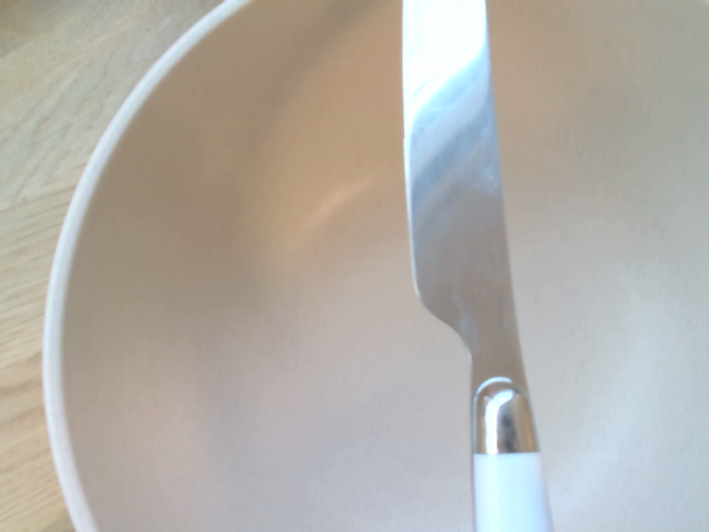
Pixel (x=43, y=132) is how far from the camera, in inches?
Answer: Roughly 10.3 inches from the viewpoint.
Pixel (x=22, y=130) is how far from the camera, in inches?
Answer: Roughly 10.3 inches from the viewpoint.
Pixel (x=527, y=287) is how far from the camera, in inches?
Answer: Roughly 9.1 inches from the viewpoint.
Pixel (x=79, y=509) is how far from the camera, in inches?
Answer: Roughly 5.7 inches from the viewpoint.
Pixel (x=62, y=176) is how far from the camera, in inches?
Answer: Roughly 10.2 inches from the viewpoint.
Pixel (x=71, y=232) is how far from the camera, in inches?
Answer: Roughly 6.2 inches from the viewpoint.
